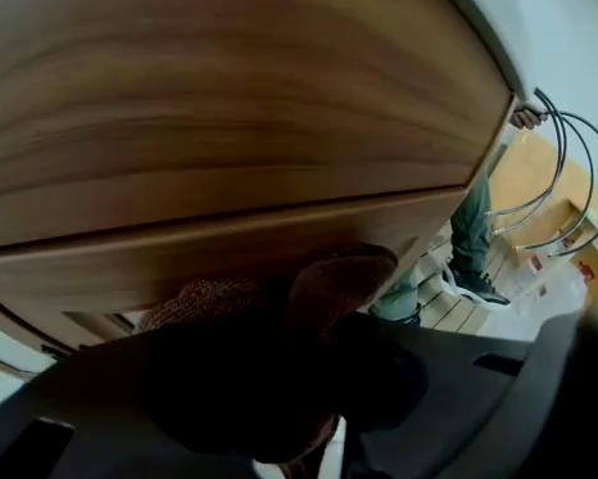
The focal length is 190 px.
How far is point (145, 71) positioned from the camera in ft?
0.07

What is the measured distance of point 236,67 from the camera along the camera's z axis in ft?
0.10

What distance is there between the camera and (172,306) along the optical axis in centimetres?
8.3

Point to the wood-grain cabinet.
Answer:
(187, 105)

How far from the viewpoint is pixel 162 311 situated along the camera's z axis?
0.08 metres
